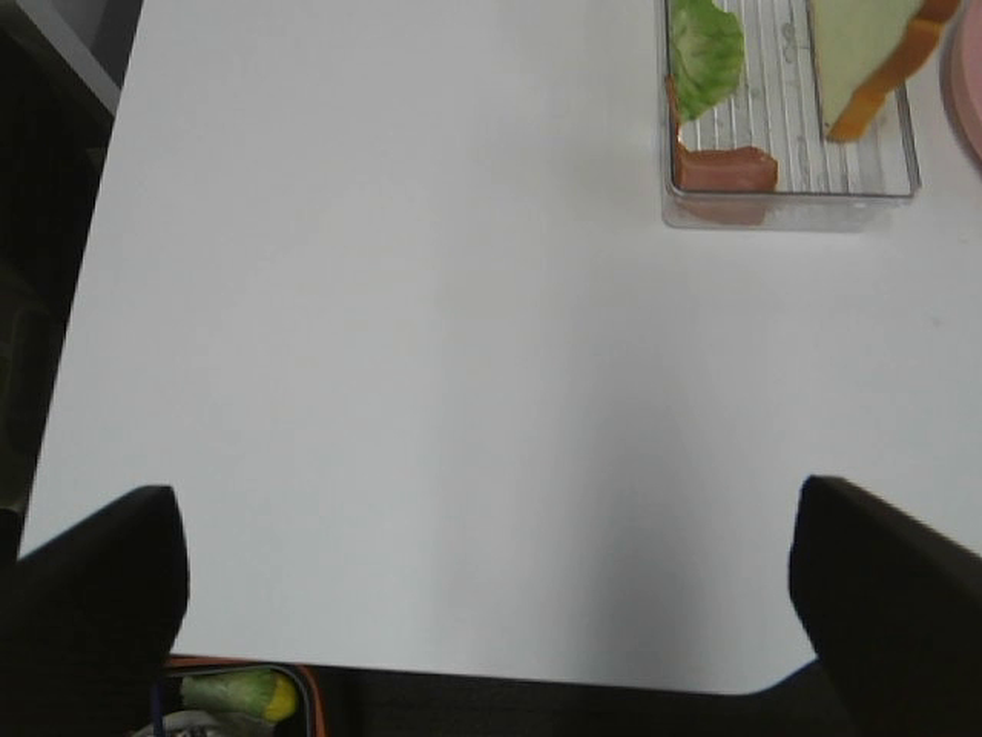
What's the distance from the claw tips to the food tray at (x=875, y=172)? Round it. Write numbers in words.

forty-three centimetres

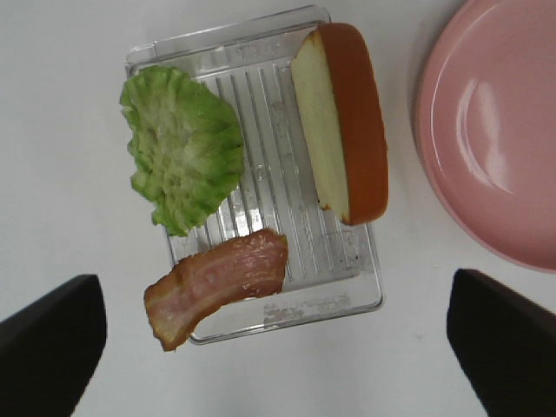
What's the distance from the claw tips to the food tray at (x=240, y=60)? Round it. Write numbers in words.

twenty-four centimetres

